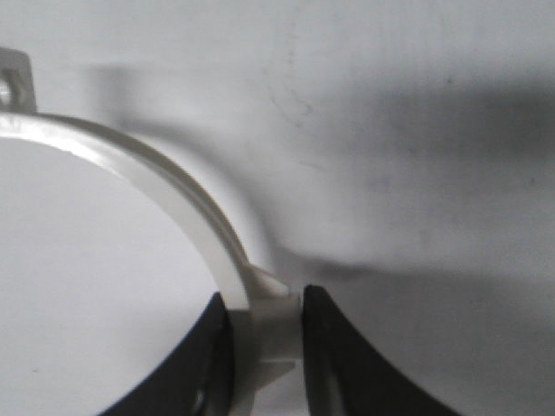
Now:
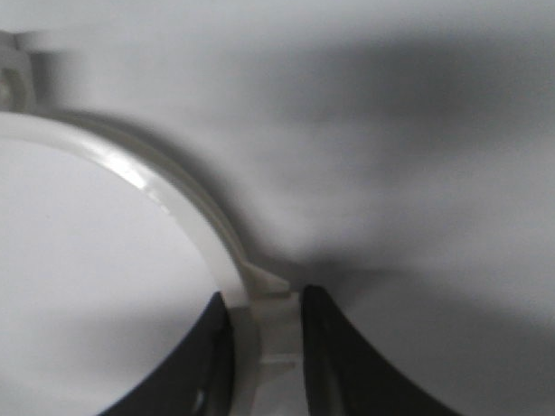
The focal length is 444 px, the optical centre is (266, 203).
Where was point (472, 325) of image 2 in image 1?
out of view
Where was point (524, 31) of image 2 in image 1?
out of view
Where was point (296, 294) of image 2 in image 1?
on the gripper
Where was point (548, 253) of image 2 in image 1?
out of view
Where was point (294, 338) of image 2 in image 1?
on the gripper
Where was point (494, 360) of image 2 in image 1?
out of view
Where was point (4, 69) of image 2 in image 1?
moved
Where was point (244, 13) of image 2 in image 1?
out of view
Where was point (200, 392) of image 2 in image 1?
on the gripper
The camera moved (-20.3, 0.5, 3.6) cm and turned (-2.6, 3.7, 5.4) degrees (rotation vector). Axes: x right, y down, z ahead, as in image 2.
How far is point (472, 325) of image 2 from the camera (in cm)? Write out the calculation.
Same point in image 1: out of view, so can't triangulate
Estimated depth ≈ 12.3 cm
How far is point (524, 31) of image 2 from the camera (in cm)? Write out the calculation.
Same point in image 1: out of view, so can't triangulate
Estimated depth ≈ 10.9 cm
